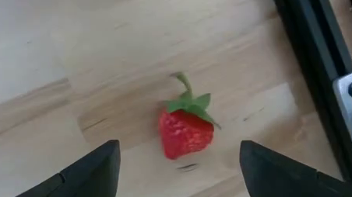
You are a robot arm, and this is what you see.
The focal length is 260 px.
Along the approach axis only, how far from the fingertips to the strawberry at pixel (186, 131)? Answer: Looks like 34 mm.
